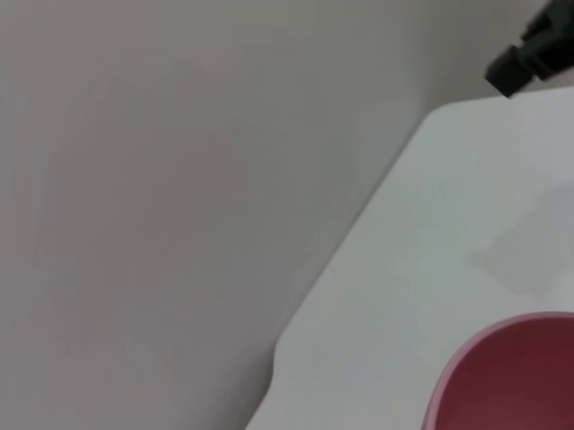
Question: Give the depth of the point at (560, 99) relative to the camera. Measure in meters. Just the number.
Answer: 0.594

Question: From where this photo was taken, how far away is the point at (463, 94) in meters? Just the number.
Answer: 0.771

Question: Tell me the distance between the camera and the point at (432, 217). Measure in meters. Just the number.
Answer: 0.536

Question: Is the point at (466, 262) set back farther from the camera than the point at (149, 309)? Reply YES or NO.
Answer: YES

Question: Depth check: which is nearer the camera, the point at (526, 260) or the point at (359, 22)?
Answer: point at (526, 260)

